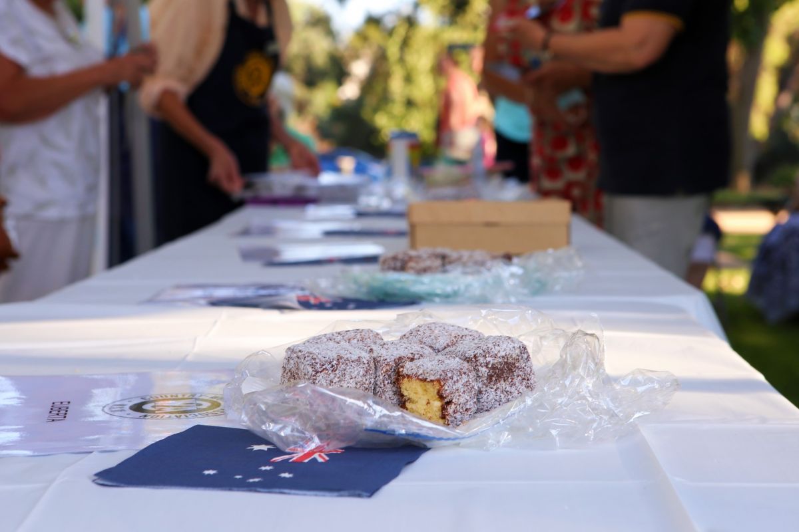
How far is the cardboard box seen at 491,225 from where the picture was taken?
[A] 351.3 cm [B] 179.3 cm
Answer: [B]
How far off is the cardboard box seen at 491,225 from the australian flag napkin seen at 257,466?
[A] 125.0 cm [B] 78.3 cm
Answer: [B]
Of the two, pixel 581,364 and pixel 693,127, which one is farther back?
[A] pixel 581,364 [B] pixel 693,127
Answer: [B]
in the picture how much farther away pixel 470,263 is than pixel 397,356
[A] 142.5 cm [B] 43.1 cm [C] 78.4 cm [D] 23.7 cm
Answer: [B]
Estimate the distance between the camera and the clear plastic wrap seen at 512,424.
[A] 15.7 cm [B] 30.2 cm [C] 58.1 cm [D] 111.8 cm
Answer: [D]
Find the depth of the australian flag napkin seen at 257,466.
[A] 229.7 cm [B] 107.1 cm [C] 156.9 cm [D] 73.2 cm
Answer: [B]
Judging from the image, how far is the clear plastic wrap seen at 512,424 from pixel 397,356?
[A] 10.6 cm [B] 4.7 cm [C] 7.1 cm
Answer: [A]
